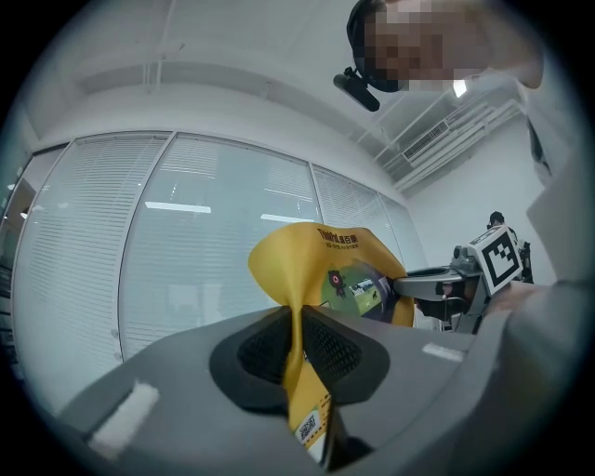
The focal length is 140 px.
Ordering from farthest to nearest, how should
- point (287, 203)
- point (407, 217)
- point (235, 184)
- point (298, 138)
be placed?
1. point (407, 217)
2. point (298, 138)
3. point (287, 203)
4. point (235, 184)

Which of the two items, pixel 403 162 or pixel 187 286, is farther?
pixel 403 162

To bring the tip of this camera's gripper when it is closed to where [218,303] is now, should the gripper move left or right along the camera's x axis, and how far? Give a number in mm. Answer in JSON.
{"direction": "left", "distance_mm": 334}

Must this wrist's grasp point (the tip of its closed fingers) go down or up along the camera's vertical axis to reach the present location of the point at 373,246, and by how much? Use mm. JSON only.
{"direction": "up", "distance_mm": 40}

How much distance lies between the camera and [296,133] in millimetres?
1274

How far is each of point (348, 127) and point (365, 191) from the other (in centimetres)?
133.8

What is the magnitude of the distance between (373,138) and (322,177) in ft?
6.019

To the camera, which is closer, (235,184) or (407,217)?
(235,184)

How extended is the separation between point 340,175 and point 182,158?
1340 millimetres

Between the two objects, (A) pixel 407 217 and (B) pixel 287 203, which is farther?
(A) pixel 407 217

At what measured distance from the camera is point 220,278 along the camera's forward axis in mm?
540

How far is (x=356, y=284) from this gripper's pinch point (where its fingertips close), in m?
0.072

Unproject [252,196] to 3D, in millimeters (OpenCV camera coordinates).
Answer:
(-259, -233, 763)

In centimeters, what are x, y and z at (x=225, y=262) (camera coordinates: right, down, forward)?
(-31.9, 11.2, 57.4)

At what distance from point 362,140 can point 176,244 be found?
2.853 m

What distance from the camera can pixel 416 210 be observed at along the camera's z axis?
2.199 metres

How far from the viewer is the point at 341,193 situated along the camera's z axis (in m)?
1.203

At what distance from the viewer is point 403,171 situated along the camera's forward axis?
2233 mm

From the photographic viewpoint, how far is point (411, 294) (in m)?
0.156

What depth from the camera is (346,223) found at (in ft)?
3.495

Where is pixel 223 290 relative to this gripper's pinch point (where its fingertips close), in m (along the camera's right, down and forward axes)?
(-0.319, 0.170, 0.418)

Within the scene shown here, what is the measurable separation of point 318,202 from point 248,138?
29.17 inches

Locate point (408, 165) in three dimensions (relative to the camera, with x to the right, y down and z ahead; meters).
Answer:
(2.160, -1.415, 2.140)

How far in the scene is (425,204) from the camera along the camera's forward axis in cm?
206.9

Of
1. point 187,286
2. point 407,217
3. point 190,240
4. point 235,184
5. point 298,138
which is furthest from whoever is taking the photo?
point 407,217

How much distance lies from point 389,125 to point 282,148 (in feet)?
6.744

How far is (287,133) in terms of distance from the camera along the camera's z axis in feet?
3.936
